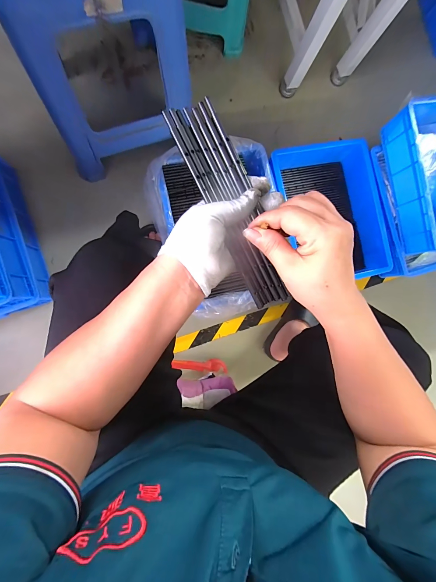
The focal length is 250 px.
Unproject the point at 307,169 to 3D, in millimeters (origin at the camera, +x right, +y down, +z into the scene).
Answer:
(298, -404, 847)

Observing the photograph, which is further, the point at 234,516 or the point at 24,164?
the point at 24,164

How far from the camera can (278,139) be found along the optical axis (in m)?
0.964

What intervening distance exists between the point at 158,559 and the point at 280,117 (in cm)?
112.9

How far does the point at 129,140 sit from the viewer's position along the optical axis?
2.086ft

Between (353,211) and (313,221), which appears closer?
(313,221)

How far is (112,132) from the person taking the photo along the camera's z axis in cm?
60.9

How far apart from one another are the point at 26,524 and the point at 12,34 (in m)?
0.603

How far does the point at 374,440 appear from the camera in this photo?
0.290m

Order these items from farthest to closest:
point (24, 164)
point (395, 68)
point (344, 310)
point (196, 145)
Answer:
point (395, 68) > point (24, 164) > point (196, 145) > point (344, 310)

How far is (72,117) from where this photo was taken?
0.536 meters

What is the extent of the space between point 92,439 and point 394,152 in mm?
994

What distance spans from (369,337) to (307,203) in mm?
140

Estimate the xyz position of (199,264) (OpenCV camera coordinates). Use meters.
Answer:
(-0.017, -0.025, 0.239)

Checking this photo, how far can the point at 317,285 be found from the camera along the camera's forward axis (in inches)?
8.72

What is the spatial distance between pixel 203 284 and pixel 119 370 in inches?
4.66

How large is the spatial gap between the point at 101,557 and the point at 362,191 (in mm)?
979

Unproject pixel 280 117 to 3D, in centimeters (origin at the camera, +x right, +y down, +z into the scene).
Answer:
(22.6, -62.5, 91.8)

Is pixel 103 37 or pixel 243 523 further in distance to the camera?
pixel 103 37

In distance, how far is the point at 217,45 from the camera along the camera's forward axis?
2.601 feet

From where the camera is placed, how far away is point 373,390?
0.273m

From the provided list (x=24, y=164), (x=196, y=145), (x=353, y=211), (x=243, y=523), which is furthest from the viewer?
(x=353, y=211)

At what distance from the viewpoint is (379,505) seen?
23.5 centimetres
